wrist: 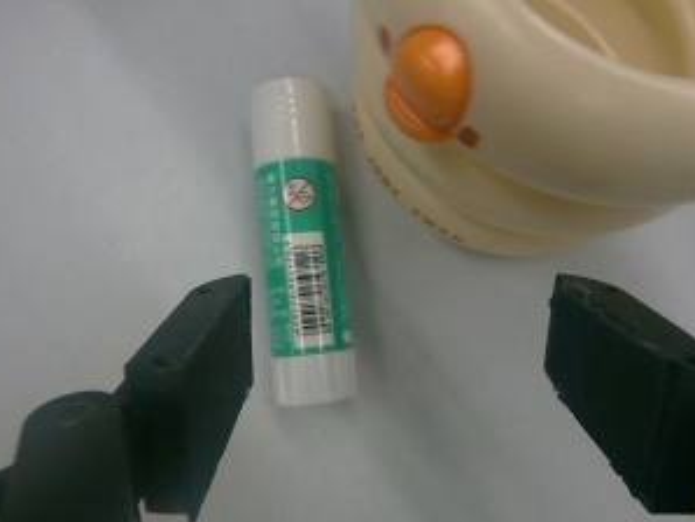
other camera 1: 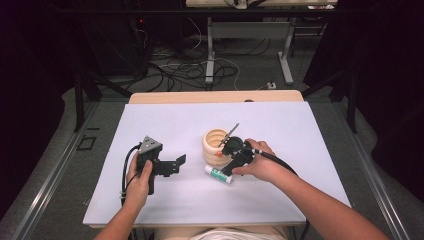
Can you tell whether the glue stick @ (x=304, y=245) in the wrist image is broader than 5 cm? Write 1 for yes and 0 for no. 0
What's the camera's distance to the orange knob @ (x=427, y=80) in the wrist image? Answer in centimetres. 7.8
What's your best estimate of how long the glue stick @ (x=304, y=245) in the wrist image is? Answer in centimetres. 9.5
